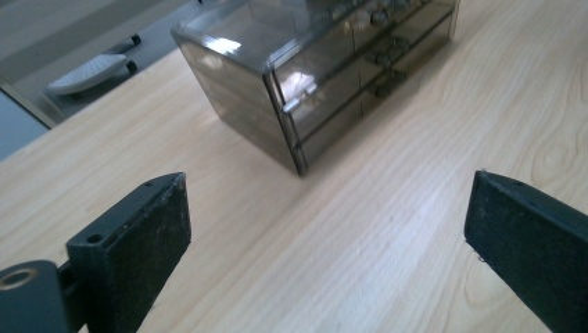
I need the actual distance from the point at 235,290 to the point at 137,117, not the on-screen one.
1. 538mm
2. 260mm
2

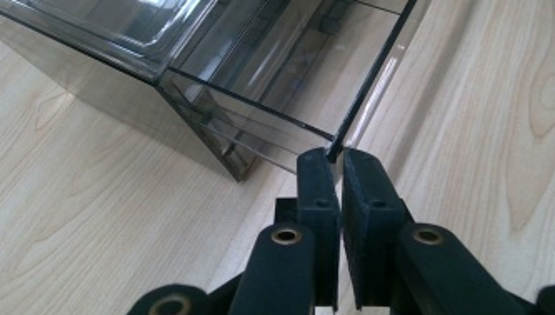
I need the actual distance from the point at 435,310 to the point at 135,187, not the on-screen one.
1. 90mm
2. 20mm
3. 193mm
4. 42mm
3

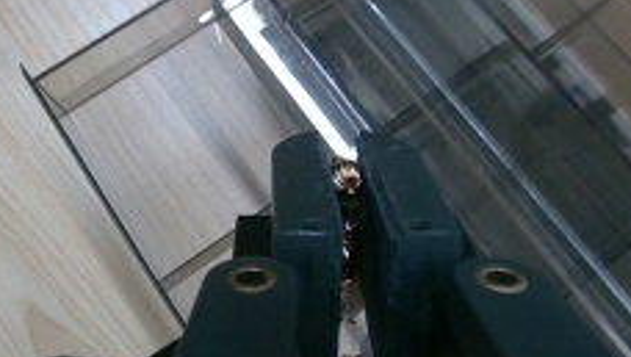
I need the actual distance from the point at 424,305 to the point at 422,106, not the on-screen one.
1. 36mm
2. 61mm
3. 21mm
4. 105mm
4

